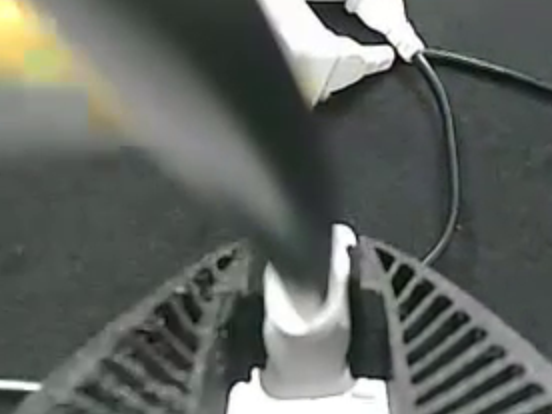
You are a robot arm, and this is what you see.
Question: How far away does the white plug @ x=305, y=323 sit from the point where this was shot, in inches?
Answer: roughly 4.7 inches

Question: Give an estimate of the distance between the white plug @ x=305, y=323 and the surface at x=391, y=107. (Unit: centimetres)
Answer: roughly 22.4 centimetres

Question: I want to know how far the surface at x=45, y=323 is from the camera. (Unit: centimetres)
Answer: roughly 27.1 centimetres

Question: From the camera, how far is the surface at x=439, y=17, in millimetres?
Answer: roughly 364 millimetres

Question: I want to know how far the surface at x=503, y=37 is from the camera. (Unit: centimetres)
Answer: roughly 36.3 centimetres

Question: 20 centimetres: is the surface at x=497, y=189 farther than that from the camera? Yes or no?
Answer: yes

